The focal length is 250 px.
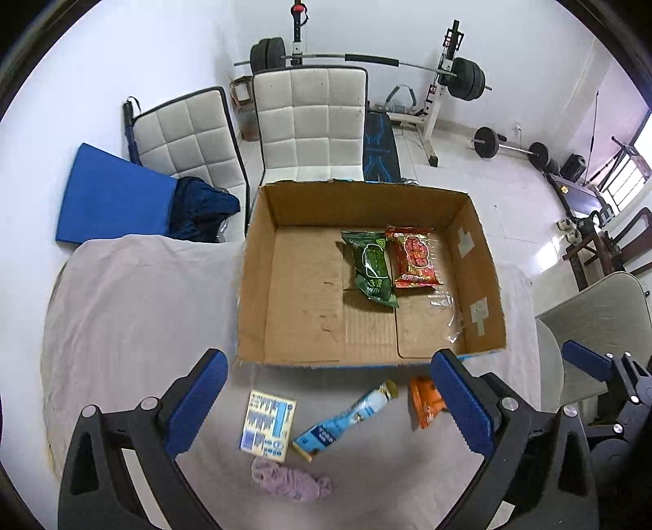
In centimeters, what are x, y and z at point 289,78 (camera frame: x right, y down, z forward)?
(-13.4, -65.2, 65.0)

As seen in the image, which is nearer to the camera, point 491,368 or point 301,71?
point 491,368

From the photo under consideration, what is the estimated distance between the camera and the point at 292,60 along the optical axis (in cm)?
117.8

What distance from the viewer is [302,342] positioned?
355 millimetres

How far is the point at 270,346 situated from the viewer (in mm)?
350

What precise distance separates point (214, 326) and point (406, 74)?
2.016 m

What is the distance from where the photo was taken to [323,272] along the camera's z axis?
405 mm

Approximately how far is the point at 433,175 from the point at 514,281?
4.568 ft

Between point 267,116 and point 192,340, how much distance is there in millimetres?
789

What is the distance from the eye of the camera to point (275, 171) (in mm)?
965

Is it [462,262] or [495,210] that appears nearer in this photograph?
[462,262]

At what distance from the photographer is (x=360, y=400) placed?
318mm

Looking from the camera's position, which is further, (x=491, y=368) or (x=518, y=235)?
(x=518, y=235)

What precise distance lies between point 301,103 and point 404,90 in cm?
132.5

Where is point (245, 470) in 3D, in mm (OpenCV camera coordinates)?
(-124, 292, 267)

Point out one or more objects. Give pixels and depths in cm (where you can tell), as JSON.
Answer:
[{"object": "barbell rack", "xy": [444, 72], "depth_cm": 112.3}, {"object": "blue mat", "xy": [110, 196]}]

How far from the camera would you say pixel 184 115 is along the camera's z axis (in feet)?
2.087

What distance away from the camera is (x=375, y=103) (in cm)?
166.6
